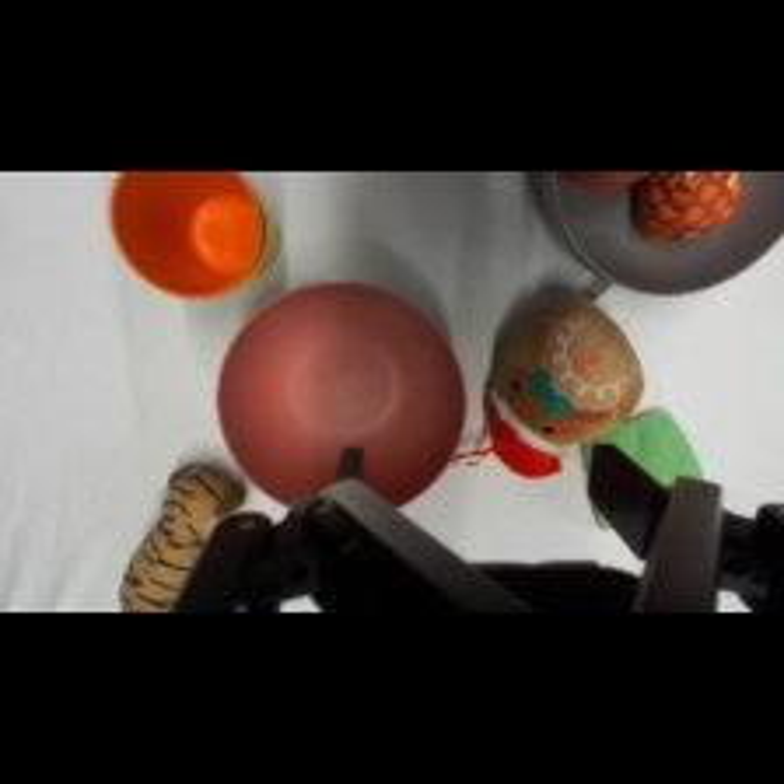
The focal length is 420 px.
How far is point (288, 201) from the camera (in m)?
0.32
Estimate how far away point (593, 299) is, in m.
0.35
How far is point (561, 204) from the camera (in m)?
0.32
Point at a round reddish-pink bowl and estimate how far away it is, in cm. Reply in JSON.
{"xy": [323, 372], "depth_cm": 34.5}
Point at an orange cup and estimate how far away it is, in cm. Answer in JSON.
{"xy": [190, 236], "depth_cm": 30.4}
